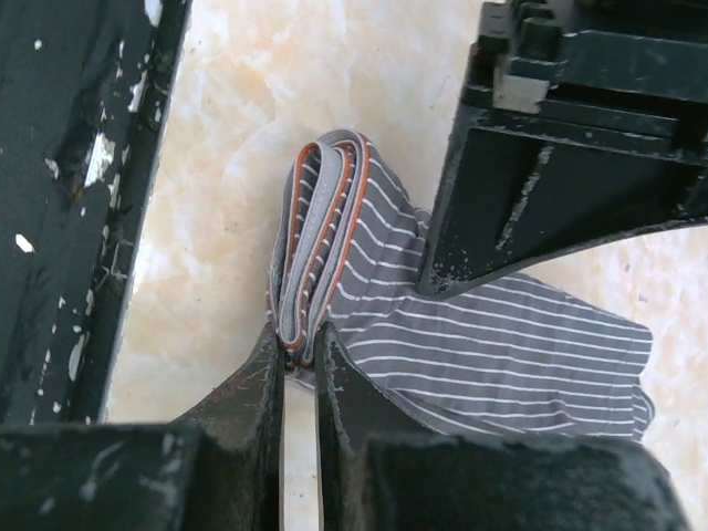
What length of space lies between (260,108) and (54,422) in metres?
0.134

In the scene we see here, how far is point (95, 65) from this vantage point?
0.155 meters

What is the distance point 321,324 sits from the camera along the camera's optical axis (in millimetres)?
140

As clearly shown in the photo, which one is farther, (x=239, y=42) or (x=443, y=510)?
(x=239, y=42)

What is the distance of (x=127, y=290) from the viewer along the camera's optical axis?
15.8 cm

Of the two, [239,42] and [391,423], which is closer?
[391,423]

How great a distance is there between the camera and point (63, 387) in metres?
0.144

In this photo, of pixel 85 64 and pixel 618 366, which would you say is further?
pixel 618 366

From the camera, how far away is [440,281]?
0.579ft

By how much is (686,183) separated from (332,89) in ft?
0.445

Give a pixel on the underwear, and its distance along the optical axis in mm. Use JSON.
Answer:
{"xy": [501, 355], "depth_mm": 230}

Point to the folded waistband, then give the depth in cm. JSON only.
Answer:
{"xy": [319, 238], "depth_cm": 14.3}

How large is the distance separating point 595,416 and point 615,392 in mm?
20

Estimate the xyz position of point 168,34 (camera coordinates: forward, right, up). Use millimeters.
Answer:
(171, -68, 85)

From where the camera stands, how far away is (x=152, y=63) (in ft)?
0.546

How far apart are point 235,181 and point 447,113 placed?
0.392ft

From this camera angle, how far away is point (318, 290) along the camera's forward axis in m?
0.141

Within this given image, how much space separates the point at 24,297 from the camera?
139mm

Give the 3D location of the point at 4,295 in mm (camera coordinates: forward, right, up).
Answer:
(136, -106, -9)
